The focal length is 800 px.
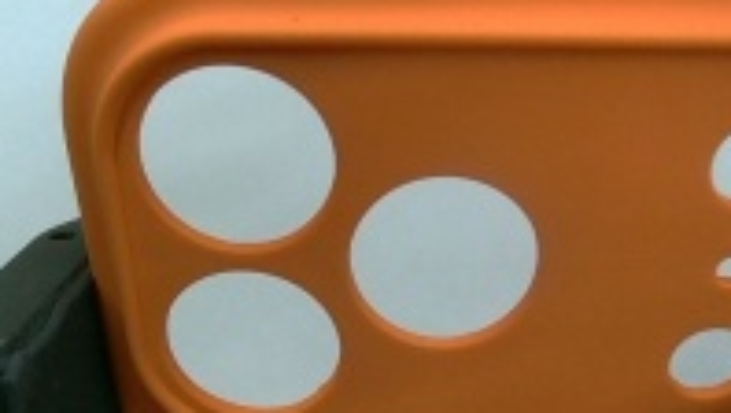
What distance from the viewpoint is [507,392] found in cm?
8.1

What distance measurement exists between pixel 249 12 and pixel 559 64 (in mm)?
26

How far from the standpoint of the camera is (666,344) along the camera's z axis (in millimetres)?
79

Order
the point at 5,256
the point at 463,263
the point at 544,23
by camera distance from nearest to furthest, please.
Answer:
the point at 544,23 → the point at 5,256 → the point at 463,263

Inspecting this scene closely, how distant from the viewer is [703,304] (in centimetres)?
7.7

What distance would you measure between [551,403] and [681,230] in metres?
0.022

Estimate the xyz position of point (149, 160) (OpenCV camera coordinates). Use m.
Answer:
(-0.072, -0.015, 0.268)

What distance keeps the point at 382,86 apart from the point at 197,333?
17.8cm

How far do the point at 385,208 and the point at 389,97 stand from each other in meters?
0.203

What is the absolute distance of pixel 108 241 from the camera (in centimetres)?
7.7

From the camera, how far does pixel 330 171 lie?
0.278 meters

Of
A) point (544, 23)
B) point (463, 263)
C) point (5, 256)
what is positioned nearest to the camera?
point (544, 23)

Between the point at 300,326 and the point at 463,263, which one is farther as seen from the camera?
the point at 463,263

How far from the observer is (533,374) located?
0.081 metres

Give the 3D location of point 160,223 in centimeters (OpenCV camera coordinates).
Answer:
(-2.0, 0.2, 7.7)

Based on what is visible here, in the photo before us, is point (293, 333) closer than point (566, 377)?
No

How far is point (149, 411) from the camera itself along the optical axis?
3.33 inches

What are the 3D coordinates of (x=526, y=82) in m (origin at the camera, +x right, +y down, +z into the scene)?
(0.014, -0.010, 0.069)

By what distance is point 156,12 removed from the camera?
0.221 ft

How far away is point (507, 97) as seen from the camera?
69 mm

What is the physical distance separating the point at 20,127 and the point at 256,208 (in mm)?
83

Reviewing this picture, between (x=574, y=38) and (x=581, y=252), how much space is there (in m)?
0.020
